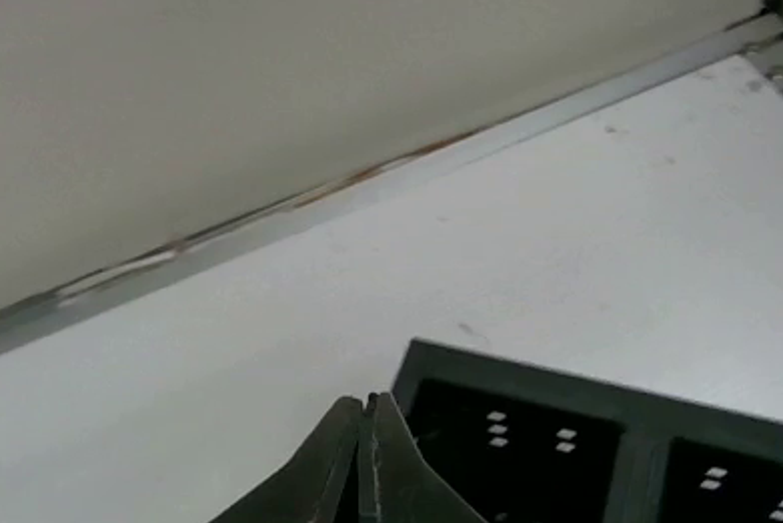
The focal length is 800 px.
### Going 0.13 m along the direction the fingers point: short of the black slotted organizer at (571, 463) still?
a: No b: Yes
a

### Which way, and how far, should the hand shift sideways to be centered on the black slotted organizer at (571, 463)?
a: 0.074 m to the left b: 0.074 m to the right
b

